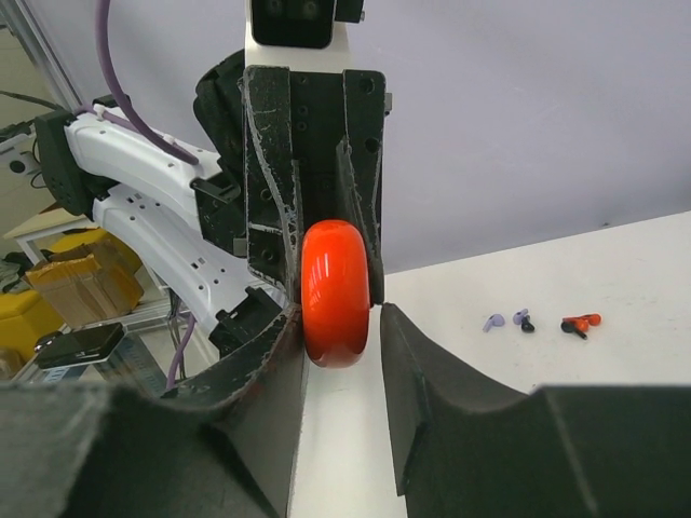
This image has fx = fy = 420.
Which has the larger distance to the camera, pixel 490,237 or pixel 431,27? pixel 490,237
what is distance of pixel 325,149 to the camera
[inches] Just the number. 8.4
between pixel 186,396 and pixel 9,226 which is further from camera pixel 9,226
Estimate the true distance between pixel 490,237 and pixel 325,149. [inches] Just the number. 25.1
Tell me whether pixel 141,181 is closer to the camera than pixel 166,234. Yes
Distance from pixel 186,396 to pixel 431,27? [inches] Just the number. 26.5
